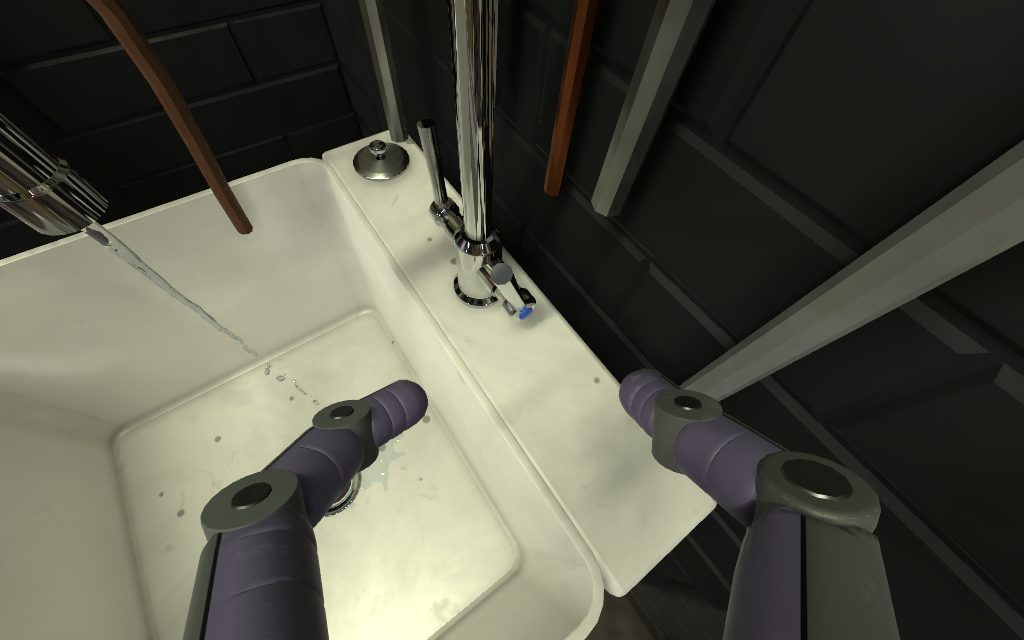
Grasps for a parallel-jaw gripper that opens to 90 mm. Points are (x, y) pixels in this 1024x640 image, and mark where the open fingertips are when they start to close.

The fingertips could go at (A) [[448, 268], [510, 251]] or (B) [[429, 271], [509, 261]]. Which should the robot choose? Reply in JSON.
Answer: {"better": "A", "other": "misses"}

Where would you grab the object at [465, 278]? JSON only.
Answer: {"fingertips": [[446, 270], [538, 291]]}

